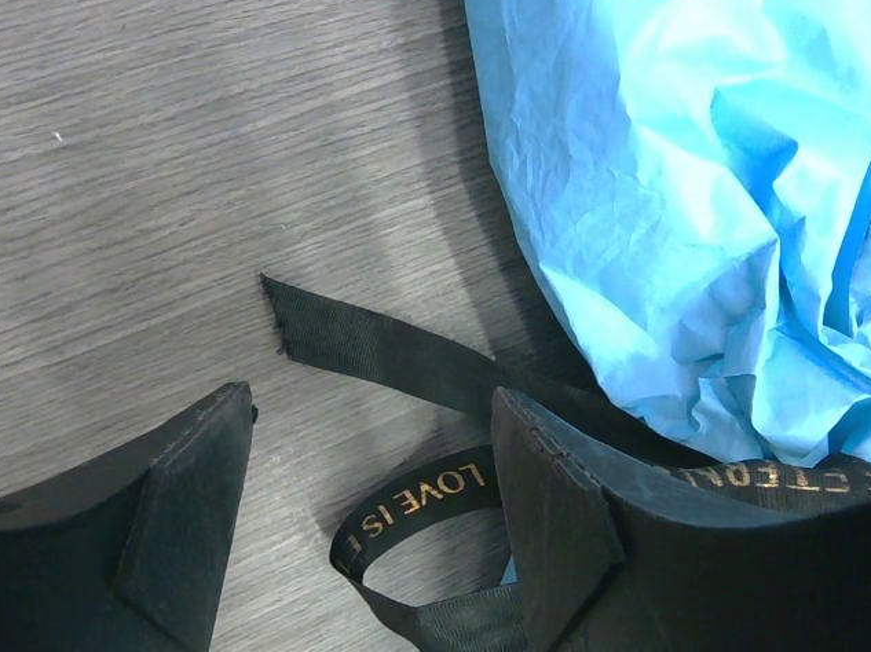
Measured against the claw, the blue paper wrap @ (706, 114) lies right.
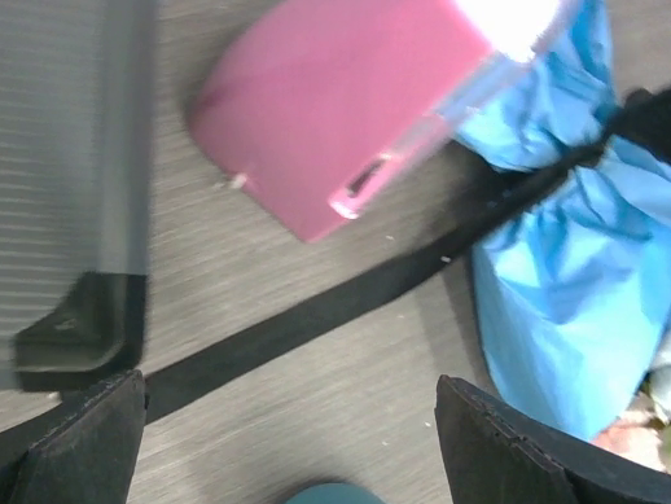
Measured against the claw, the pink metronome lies right.
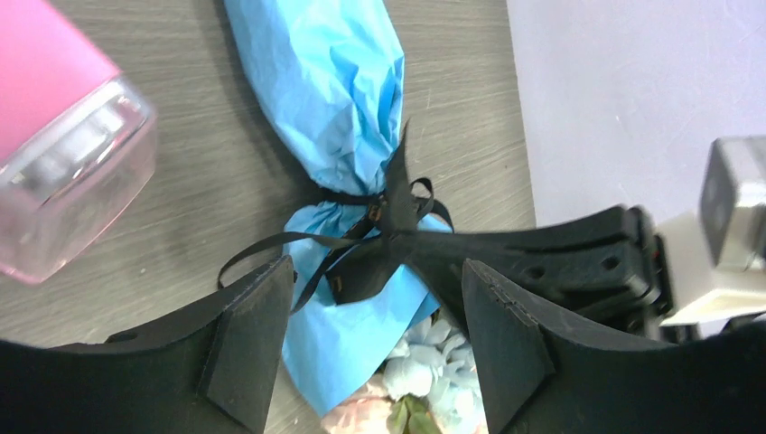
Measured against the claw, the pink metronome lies left.
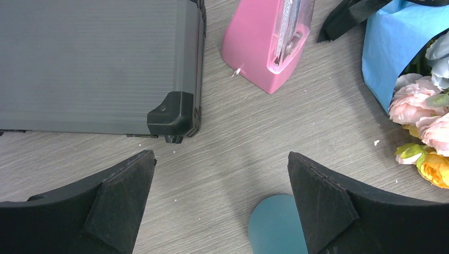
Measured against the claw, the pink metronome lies right.
